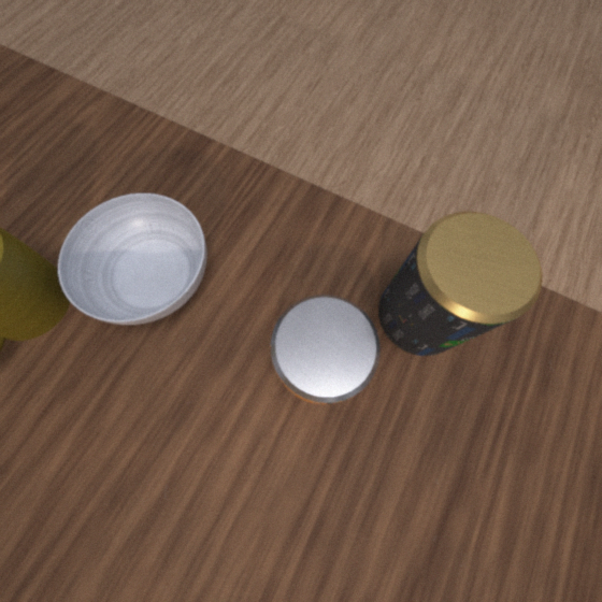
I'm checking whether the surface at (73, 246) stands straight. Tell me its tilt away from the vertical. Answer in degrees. 8°
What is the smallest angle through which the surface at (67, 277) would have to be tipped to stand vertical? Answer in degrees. 7°
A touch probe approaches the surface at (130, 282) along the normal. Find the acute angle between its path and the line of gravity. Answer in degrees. 0°
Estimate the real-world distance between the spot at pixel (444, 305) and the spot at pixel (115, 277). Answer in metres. 0.277m
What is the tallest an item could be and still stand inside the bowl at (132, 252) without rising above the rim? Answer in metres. 0.040m
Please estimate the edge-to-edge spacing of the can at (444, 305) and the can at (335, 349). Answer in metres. 0.014m
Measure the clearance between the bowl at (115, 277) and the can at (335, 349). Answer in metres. 0.072m
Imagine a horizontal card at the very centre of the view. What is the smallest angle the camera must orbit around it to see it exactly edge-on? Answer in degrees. 70°
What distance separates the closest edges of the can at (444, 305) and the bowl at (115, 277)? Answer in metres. 0.150m
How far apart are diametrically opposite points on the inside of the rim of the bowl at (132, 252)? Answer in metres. 0.113m
